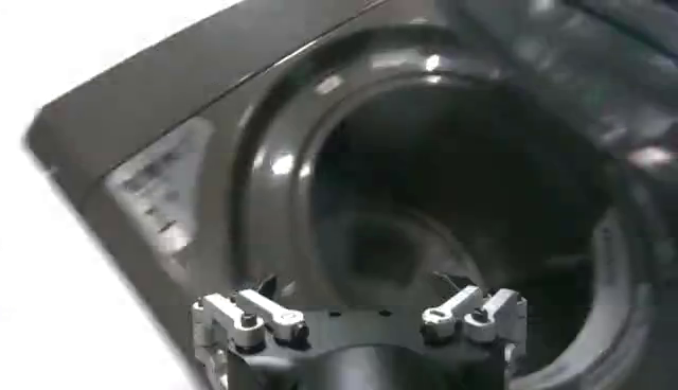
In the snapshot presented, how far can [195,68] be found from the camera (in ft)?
1.473

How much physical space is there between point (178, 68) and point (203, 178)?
16.9cm

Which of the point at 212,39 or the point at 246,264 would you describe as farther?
the point at 212,39

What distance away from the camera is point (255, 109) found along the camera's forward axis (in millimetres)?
427

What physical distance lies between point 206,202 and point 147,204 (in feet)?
0.192

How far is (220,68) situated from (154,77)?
0.082m

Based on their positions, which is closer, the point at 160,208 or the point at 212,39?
the point at 160,208

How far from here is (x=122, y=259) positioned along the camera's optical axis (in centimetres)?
35.1

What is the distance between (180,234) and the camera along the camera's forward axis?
352mm

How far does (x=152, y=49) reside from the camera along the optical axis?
456 millimetres

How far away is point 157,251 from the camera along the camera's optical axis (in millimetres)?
342

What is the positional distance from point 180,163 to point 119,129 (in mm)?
87

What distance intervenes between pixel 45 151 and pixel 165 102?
142 mm

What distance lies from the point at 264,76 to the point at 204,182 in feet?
0.549

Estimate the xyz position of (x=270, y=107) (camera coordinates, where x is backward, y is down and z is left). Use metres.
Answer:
(-0.435, -0.109, 0.082)

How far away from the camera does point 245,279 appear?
13.43 inches

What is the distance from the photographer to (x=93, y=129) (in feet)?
1.296

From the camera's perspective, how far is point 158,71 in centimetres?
44.0

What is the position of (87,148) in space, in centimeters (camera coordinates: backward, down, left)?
(-38.4, -5.1, 27.6)

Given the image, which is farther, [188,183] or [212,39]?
[212,39]

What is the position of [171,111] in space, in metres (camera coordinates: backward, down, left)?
(-0.414, -0.099, 0.197)
